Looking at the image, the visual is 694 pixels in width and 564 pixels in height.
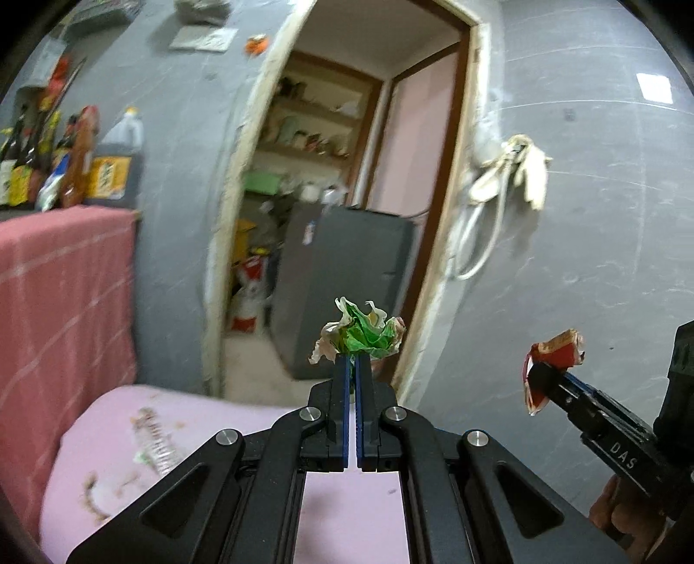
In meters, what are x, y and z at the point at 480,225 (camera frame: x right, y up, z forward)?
(0.485, 0.245, 0.873)

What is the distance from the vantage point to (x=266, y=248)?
1622 mm

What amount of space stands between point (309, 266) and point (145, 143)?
0.802 meters

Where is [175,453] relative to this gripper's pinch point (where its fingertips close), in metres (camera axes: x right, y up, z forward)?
(-0.208, -0.160, 0.096)

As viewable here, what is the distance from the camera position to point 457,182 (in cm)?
83.5

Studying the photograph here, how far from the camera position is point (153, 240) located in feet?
1.713

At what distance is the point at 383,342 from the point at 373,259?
3.602 ft

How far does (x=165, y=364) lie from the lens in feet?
2.034

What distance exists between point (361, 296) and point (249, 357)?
27.16 inches

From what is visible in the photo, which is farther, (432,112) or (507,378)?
(432,112)

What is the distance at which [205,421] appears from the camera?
29.8 cm

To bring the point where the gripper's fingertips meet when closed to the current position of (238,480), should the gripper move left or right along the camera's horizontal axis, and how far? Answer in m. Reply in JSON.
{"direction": "left", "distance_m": 0.031}

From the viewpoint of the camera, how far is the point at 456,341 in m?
0.941

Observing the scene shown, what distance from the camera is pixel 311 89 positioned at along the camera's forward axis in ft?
5.362

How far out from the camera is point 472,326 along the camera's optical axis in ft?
2.899

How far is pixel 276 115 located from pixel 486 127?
1509 millimetres

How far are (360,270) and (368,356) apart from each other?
3.586 feet

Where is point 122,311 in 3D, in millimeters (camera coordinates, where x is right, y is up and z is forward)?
(-499, -43, 428)

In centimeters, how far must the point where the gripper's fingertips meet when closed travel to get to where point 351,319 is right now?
2.1

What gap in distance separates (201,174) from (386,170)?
4.517ft

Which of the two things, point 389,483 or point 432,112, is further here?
point 432,112

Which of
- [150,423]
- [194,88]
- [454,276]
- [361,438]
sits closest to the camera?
[361,438]

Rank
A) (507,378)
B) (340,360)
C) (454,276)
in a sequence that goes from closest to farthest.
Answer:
1. (340,360)
2. (507,378)
3. (454,276)

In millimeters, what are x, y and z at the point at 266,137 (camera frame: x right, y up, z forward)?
(-588, 1100, 1601)

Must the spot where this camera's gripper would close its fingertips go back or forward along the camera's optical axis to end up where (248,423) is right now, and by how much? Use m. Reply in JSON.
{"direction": "forward", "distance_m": 0.196}

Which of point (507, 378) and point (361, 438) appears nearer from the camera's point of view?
point (361, 438)

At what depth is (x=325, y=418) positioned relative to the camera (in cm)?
7.8
